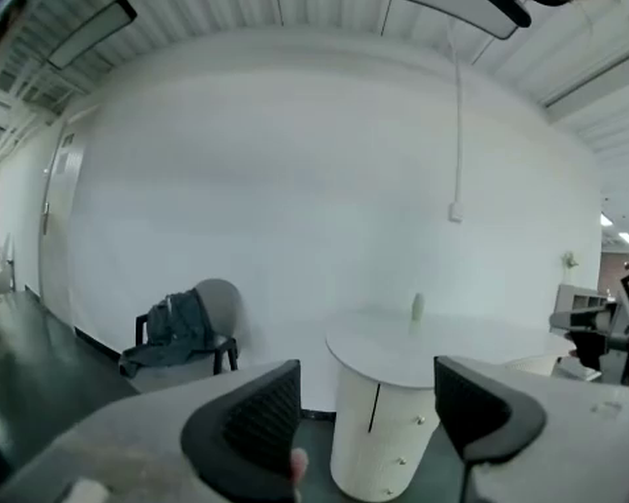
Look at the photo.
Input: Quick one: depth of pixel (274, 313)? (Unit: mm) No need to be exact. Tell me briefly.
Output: Its depth is about 1010 mm.
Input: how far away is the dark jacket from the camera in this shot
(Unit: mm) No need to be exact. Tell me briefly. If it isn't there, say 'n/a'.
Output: Its depth is about 900 mm.
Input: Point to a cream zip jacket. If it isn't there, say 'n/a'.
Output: n/a
